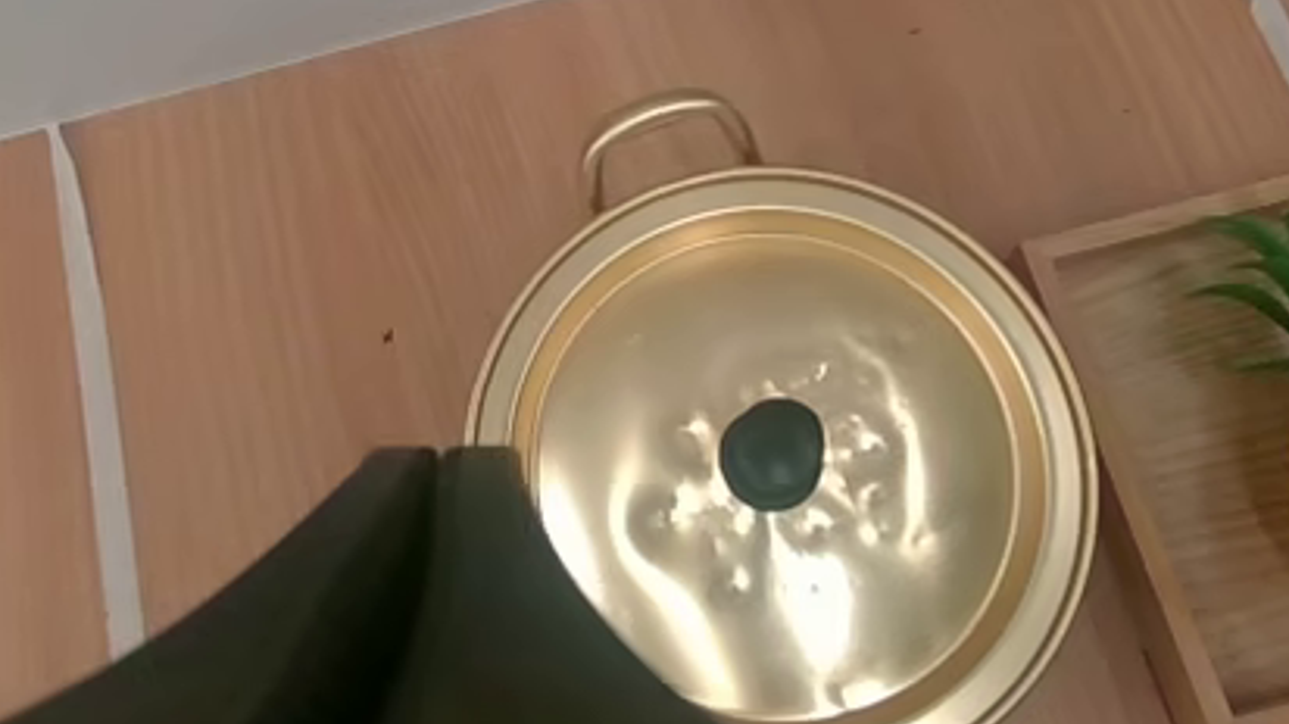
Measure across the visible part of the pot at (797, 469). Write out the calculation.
Physical size ≈ 17.0 cm
Edges: (570, 243), (1047, 660)
Apparent size = √((1047 − 570)² + (660 − 243)²) = 634 px
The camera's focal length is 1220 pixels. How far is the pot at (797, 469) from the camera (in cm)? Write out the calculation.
Distance from the camera = focal length × physical size ÷ apparent size = 1220 × 17.0 ÷ 634 = 32.7 cm
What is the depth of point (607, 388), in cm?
34.6
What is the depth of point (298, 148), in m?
0.459
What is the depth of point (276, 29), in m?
0.449
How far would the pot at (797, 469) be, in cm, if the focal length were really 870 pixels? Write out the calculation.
Distance from the camera = focal length × physical size ÷ apparent size = 870 × 17.0 ÷ 634 = 23.3 cm
